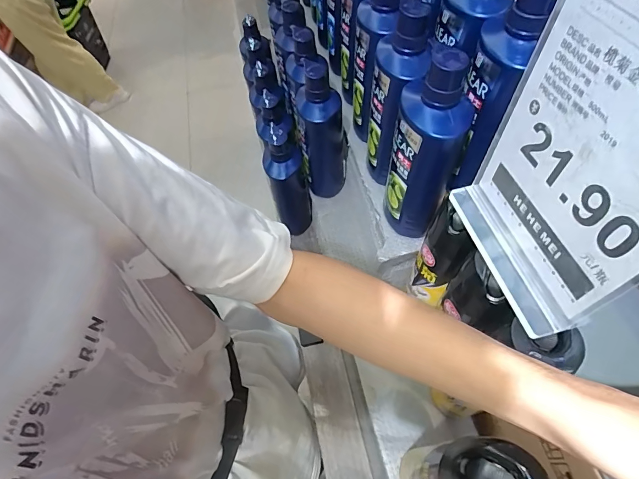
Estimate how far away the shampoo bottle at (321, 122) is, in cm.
57.3
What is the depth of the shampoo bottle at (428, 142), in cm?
42.4
